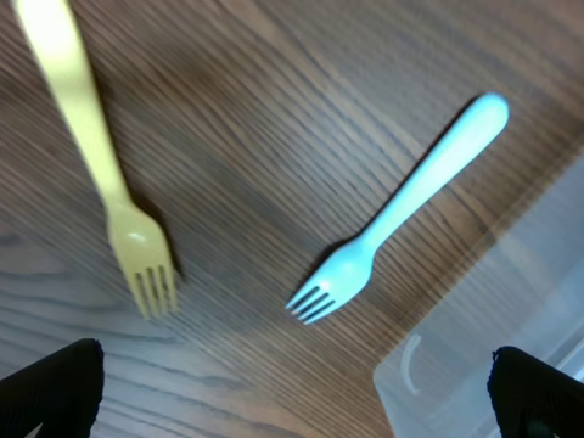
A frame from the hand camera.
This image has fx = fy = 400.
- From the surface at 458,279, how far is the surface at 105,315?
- around 19.5 cm
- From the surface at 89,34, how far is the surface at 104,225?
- around 8.9 cm
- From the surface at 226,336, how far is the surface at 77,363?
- around 13.6 cm
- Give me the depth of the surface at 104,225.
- around 19.8 cm
